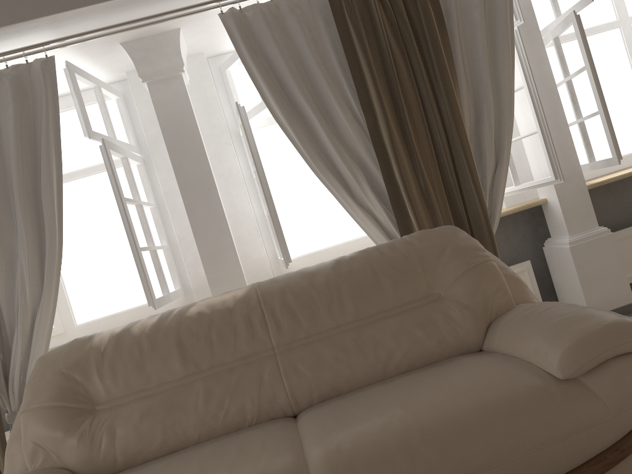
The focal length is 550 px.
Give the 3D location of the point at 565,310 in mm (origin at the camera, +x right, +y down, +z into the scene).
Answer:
(771, 226, 1691)

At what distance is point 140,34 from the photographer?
2917 millimetres

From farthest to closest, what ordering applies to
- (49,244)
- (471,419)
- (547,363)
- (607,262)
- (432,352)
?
(607,262) > (49,244) > (432,352) > (547,363) > (471,419)

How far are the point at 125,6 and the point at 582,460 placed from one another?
2.58 meters

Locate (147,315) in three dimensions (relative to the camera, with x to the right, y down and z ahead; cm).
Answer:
(-107, 49, 346)

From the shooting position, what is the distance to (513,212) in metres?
3.38

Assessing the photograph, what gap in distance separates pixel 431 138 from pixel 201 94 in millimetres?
1495

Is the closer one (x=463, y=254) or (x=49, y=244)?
(x=463, y=254)

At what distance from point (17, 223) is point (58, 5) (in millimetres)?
1017

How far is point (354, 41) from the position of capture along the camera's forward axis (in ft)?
8.93

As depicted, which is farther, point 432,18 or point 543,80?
point 543,80

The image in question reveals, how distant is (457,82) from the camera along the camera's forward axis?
2.80 metres

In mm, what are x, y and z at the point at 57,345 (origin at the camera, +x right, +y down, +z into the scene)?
(-1604, 671, 3391)

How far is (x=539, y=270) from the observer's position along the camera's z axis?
364 centimetres

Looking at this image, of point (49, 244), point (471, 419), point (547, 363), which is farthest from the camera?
point (49, 244)

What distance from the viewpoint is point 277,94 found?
273 centimetres

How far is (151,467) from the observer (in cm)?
170

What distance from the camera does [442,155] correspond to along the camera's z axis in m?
2.77

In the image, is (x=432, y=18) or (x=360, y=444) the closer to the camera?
(x=360, y=444)

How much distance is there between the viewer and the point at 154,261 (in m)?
3.13

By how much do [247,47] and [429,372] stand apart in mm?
1811

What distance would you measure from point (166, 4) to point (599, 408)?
2.50 m

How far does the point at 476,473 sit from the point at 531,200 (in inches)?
100
